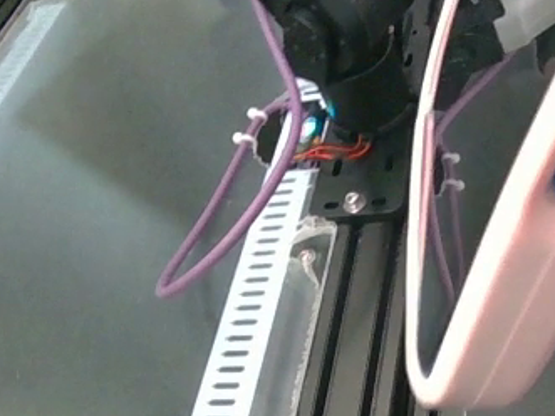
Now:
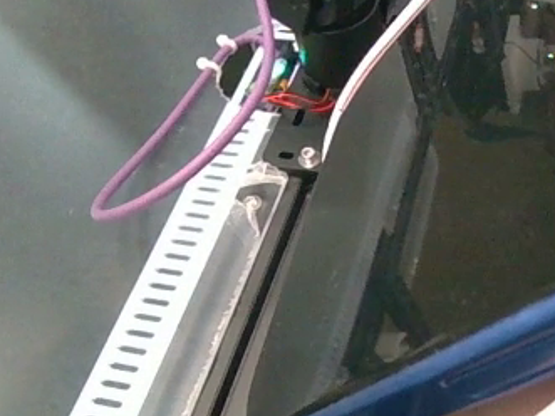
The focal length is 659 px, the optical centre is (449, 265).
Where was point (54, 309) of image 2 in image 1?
[138, 394]
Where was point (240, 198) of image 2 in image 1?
[295, 255]
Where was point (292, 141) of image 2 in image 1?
[335, 191]
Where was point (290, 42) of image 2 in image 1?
[316, 101]
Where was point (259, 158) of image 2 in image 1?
[306, 213]
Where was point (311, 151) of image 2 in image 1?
[354, 196]
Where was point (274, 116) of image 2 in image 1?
[313, 172]
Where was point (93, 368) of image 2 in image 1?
out of view
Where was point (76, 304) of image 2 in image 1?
[157, 385]
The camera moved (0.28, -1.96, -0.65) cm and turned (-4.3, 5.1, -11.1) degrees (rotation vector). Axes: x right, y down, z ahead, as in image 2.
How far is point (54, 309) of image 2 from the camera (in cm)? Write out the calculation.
Same point in image 1: (138, 394)
Lens distortion: small
With the camera's turn undone = (138, 394) rotated by (4.3, -5.1, 11.1) degrees = (51, 278)
Parallax in y = 278 - 309 = -31 px
Pixels from centre = 278 - 265 = 13 px
Depth = (focal length * move down - pixels from centre * move ahead) / parallax = (659 * (-1.96) - 13 * (-0.65)) / (-31) = (-1291.64 - (-8.45)) / (-31) = -1283.19 / (-31) = 41.4 cm
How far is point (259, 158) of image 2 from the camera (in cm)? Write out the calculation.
Same point in image 1: (306, 213)
Lens distortion: small
With the camera's turn undone = (306, 213) rotated by (4.3, -5.1, 11.1) degrees = (260, 128)
Parallax in y = 128 - 158 = -30 px
Pixels from centre = 128 - 265 = -137 px
Depth = (focal length * move down - pixels from centre * move ahead) / parallax = (659 * (-1.96) - (-137) * (-0.65)) / (-30) = (-1291.64 - 89.05) / (-30) = -1380.69 / (-30) = 46.0 cm
